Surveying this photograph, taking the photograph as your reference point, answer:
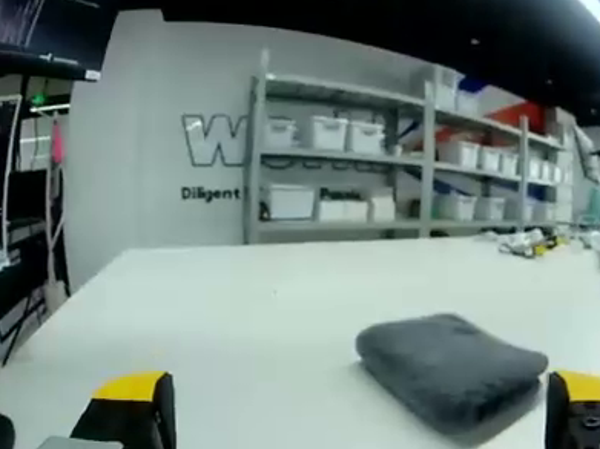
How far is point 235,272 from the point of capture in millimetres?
887

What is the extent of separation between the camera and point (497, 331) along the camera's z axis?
45.7 centimetres

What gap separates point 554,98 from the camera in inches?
140.89

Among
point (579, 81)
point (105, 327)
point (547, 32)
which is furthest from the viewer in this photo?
point (579, 81)

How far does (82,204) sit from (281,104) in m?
2.049

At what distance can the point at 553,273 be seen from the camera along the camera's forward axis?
78.9 cm

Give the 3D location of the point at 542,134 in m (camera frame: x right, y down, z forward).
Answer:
(3.835, -1.541, 4.039)

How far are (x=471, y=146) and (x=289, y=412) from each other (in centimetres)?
332.6

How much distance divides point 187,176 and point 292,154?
1027mm

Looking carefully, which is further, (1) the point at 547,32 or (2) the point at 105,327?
(1) the point at 547,32

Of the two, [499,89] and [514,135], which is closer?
[514,135]

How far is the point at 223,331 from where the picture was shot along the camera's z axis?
50.2cm

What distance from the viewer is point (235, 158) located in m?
2.932

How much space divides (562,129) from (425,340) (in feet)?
17.631

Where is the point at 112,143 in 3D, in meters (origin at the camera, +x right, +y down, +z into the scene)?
(-1.682, -0.708, 2.470)

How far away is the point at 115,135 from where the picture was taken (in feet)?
8.120

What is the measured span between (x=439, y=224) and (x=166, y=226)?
2.541 meters

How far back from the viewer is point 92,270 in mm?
2507

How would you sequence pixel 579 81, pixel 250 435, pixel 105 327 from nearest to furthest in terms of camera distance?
pixel 250 435 < pixel 105 327 < pixel 579 81

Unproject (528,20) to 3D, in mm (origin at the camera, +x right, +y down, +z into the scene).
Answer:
(2091, -2058, 2107)

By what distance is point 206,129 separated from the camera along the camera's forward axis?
9.223 ft

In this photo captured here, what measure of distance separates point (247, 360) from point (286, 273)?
1.554 feet

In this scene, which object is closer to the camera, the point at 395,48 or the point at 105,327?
the point at 105,327
